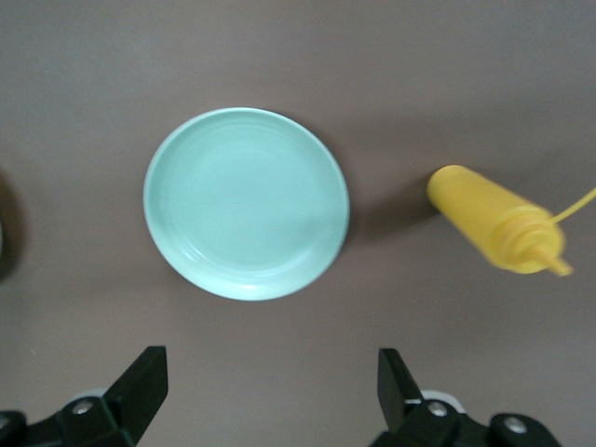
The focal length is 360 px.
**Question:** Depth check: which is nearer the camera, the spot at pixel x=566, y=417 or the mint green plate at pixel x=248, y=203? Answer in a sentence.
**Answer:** It's the mint green plate at pixel x=248, y=203.

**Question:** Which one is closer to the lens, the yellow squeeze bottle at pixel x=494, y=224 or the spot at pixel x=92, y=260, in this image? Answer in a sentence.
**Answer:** It looks like the yellow squeeze bottle at pixel x=494, y=224 is nearer.

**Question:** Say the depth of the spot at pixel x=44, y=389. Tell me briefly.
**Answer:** 19 inches or so.

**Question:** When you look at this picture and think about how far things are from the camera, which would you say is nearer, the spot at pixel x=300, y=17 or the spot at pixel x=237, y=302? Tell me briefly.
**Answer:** the spot at pixel x=300, y=17

